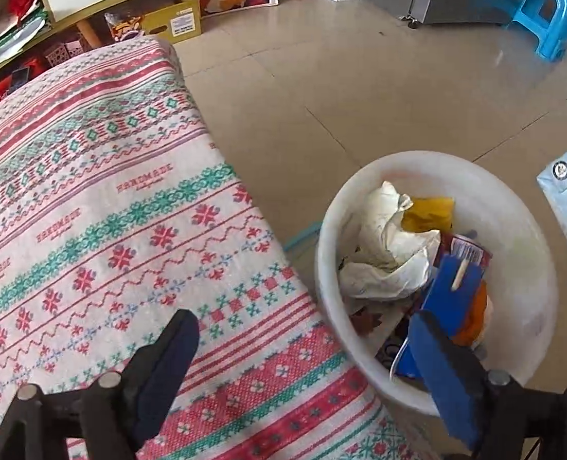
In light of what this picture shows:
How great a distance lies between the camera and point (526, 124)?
0.737 meters

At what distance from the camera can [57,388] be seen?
129 millimetres

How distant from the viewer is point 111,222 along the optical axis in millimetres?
178

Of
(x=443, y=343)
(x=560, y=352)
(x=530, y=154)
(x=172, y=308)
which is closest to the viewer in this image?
(x=443, y=343)

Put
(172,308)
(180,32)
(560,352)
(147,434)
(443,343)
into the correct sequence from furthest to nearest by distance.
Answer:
(180,32), (560,352), (172,308), (443,343), (147,434)

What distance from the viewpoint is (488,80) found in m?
0.825

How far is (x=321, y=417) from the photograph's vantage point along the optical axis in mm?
136

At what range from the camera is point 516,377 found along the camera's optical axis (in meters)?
0.143

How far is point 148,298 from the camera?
6.22 inches

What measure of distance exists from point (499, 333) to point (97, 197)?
326 millimetres

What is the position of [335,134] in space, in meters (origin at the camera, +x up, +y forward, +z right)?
(0.206, 0.652, 0.109)

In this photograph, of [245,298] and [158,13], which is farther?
[158,13]

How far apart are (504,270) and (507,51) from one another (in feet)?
4.560

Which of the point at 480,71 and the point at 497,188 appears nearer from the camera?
the point at 497,188

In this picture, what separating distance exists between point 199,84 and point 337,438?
80.1 centimetres

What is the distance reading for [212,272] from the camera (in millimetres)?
170

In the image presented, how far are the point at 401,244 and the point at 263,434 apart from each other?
0.488 ft

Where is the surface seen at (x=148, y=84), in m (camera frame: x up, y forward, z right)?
(0.133, 0.251, -0.126)

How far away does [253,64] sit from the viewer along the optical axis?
770 millimetres

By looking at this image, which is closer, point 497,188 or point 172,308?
point 172,308

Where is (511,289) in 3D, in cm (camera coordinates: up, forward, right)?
(-5.1, 21.8, 19.6)

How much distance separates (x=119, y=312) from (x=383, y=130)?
66.0cm

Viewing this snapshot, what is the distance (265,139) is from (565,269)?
0.759m
